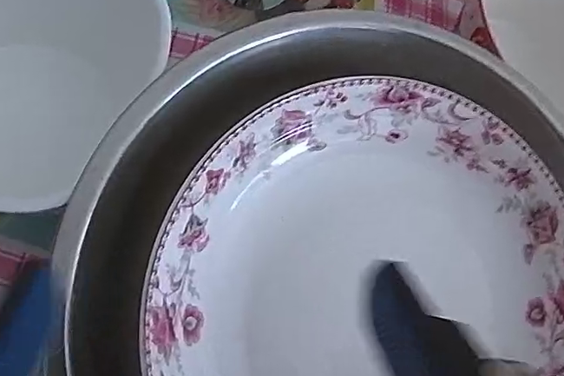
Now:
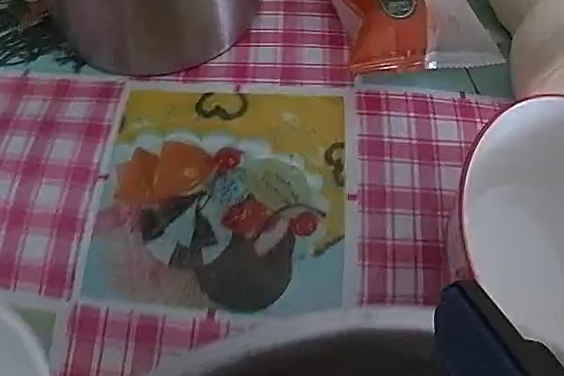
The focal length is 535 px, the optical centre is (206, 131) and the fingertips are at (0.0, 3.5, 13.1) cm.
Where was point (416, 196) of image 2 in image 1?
[428, 9]
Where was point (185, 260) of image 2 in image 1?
[248, 3]
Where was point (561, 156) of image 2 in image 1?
[547, 2]
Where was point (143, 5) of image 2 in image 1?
out of view
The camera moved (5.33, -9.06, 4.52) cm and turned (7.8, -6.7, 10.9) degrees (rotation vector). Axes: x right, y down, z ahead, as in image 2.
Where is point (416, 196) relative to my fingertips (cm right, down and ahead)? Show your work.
In image 1: (428, 9)
Lens distortion: too large to triangulate
Estimated depth: about 23.6 cm
Right of the camera: about 9.8 cm
Down from the camera: about 3.1 cm
Offset = (right, down, depth) - fingertips = (9.8, 3.1, 23.6) - (0.0, 3.5, 13.1) = (9.8, -0.4, 10.5) cm
Between the fingers? no
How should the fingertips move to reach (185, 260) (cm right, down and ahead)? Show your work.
In image 1: (248, 3)
Lens distortion: small
Without the rotation = (248, 3) rotated by (-7.8, 6.7, -10.9) degrees = (292, 65)
Shift in y = 65 - 260 = -195 px
Pixels from centre = 65 - 131 = -66 px
Depth = (focal length * move down - pixels from centre * move ahead) / shift = (535 * (-9.06) - (-66) * 4.52) / (-195) = (-4847.1 - (-298.32)) / (-195) = -4548.78 / (-195) = 23.3 cm
Right of the camera: about -1.0 cm
Down from the camera: about 5.8 cm
Offset = (right, down, depth) - fingertips = (-1.0, 5.8, 23.3) - (0.0, 3.5, 13.1) = (-1.0, 2.3, 10.2) cm
Between the fingers? no
